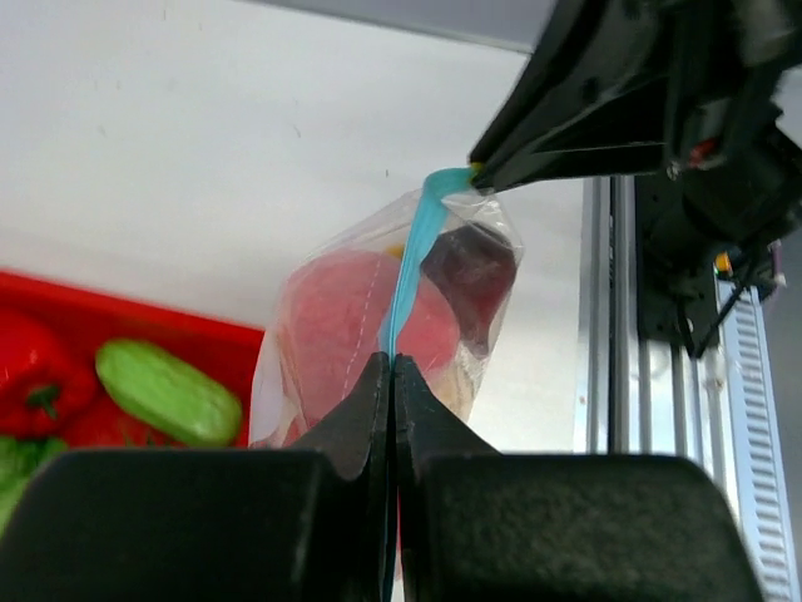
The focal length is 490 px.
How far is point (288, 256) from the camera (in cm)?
43.7
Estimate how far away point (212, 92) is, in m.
0.506
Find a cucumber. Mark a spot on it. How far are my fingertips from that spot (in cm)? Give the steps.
Where the fingertips would meet: at (396, 369), depth ≈ 14.9 cm
Cucumber: at (154, 385), depth ≈ 33.4 cm
Forward = object depth - fingertip depth = 33.4 - 14.9 = 18.5 cm
Right of the fingertips ≈ -16.9 cm
Down from the fingertips ≈ 3.6 cm
Total distance = √(forward² + right² + down²) = √(18.5² + (-16.9)² + 3.6²) = 25.3 cm
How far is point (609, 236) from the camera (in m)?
0.476
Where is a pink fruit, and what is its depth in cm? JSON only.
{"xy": [335, 301], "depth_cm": 17.9}
